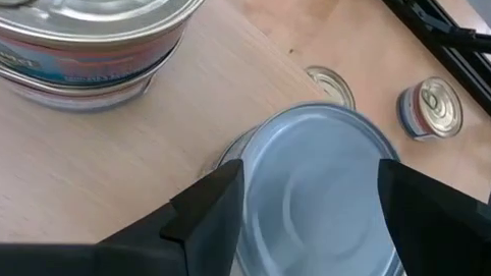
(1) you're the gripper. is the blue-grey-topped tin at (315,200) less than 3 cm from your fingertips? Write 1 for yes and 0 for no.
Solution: 1
